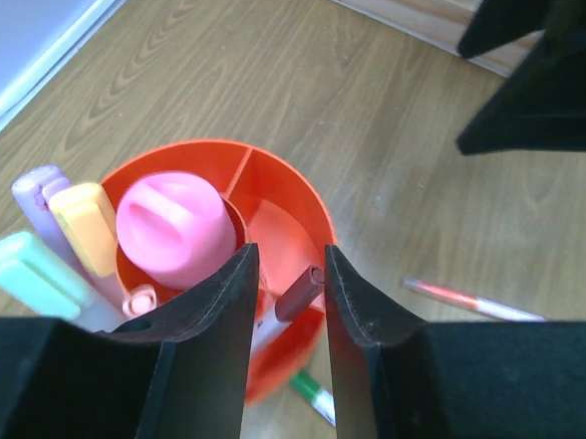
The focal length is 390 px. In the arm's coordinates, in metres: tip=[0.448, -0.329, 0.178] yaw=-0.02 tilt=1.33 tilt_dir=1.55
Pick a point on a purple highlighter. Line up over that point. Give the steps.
Purple highlighter: at (33, 189)
Going straight down, the gripper lands at: (300, 321)
Offset right in the image ≈ -0.119 m
Offset up in the image ≈ 0.036 m
Image right, in the arm's axes = (cos(yaw), sin(yaw)) = (cos(-0.02), sin(-0.02)) = (1.000, -0.020)
Image up, in the arm's axes = (-sin(yaw), cos(yaw)) = (0.020, 1.000)
Move = offset right × image right + offset up × image up = -0.119 × (1.000, -0.020) + 0.036 × (0.020, 1.000) = (-0.118, 0.038) m
New position = tip + move = (0.448, -0.329) + (-0.118, 0.038) = (0.330, -0.291) m
Length of the move = √((-0.118)² + 0.038²) = 0.124 m
Lined up before moving (within 0.02 m)? 0.124 ≥ 0.02, so no
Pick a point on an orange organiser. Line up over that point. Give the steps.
Orange organiser: at (277, 210)
Going straight down, the gripper lands at: (300, 321)
Offset right in the image ≈ -0.015 m
Offset up in the image ≈ 0.074 m
Image right, in the arm's axes = (cos(yaw), sin(yaw)) = (cos(-0.02), sin(-0.02)) = (1.000, -0.020)
Image up, in the arm's axes = (-sin(yaw), cos(yaw)) = (0.020, 1.000)
Move = offset right × image right + offset up × image up = -0.015 × (1.000, -0.020) + 0.074 × (0.020, 1.000) = (-0.014, 0.074) m
New position = tip + move = (0.448, -0.329) + (-0.014, 0.074) = (0.434, -0.255) m
Length of the move = √((-0.014)² + 0.074²) = 0.075 m
Lined up before moving (within 0.02 m)? 0.075 ≥ 0.02, so no
